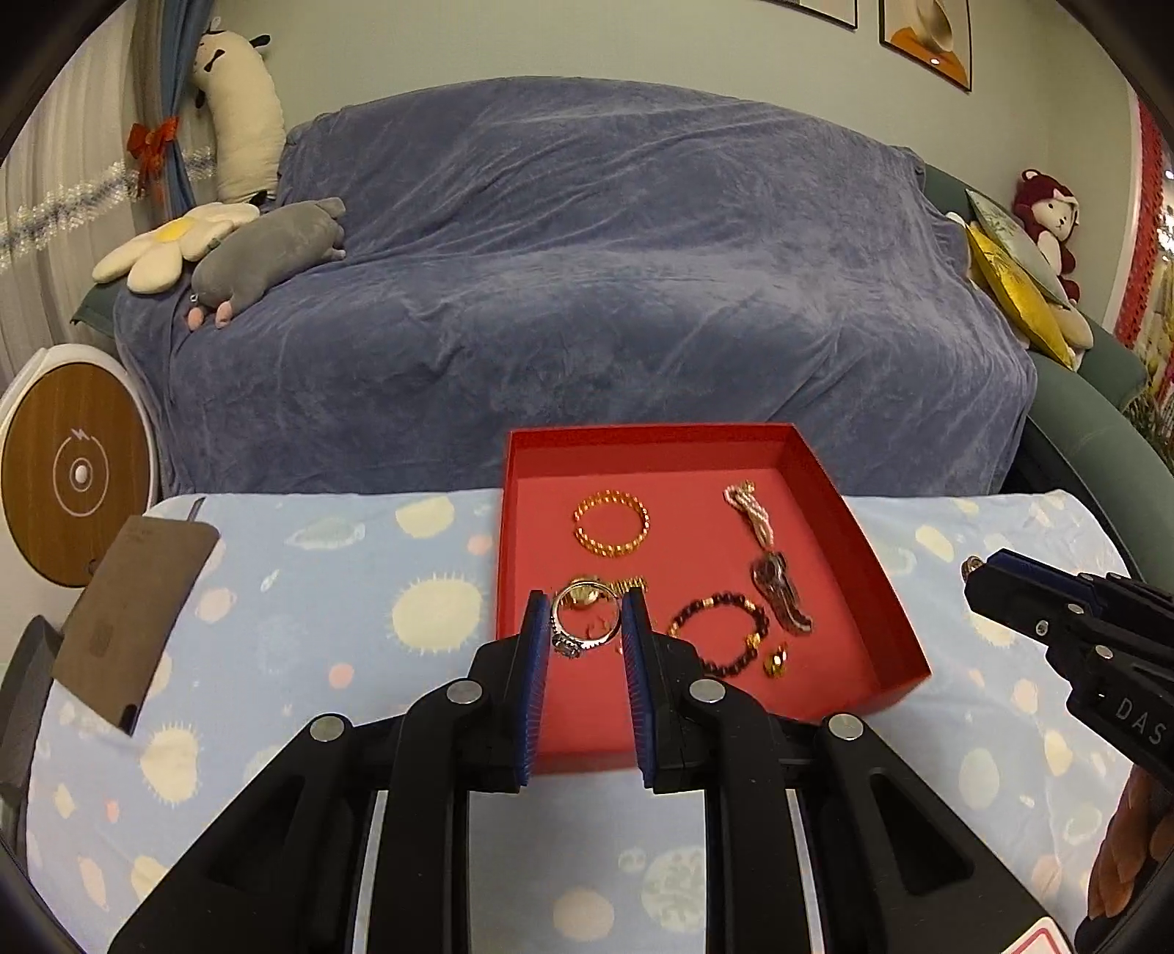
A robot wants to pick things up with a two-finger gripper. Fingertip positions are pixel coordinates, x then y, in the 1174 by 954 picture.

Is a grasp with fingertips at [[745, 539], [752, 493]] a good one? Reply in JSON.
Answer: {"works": false, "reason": "slips"}

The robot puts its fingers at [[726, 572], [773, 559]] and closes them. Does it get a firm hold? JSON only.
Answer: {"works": false, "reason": "misses"}

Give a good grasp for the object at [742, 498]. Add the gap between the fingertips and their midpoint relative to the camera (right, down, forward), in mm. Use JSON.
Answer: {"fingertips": [[718, 517], [779, 513]], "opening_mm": 54, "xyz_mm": [126, 17, 343]}

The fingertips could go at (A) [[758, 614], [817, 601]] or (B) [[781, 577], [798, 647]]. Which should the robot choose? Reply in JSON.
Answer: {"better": "A", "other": "finger_hits_object"}

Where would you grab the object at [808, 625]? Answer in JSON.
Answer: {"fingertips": [[736, 591], [812, 583]]}

